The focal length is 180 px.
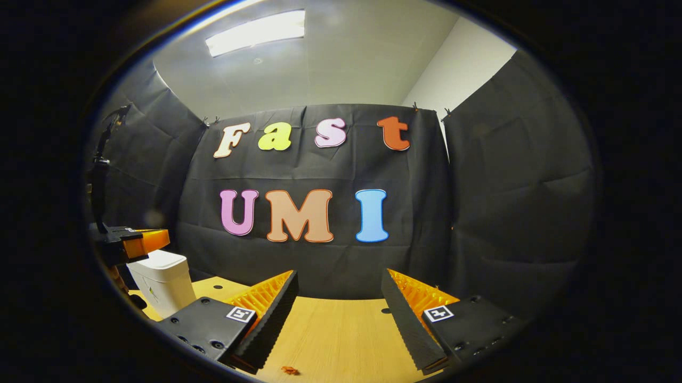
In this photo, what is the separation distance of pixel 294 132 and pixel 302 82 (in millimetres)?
1263

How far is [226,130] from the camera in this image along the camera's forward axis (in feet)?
3.988

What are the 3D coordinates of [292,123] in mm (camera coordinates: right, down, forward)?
(-312, -692, 1109)

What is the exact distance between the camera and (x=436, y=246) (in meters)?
0.813

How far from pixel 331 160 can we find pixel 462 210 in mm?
805

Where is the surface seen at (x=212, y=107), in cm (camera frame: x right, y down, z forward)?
(-170.9, -158.6, 157.0)

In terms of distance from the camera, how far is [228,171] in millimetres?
1070

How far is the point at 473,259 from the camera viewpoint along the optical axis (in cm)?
61.3

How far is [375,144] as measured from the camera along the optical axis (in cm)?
97.5

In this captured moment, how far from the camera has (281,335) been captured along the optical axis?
442mm

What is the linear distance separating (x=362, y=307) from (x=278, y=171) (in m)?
0.986

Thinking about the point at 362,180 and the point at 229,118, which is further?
the point at 229,118

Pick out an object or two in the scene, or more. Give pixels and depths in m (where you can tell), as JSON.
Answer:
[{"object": "table", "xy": [335, 330], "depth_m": 0.525}, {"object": "bin", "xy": [160, 284]}, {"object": "small orange scrap", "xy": [290, 369]}]

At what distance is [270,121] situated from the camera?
1156 mm

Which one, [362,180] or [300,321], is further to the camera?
[362,180]

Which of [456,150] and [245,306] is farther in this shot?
[456,150]

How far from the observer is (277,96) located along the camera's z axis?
1.794 metres

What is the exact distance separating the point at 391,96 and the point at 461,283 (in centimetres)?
257.5
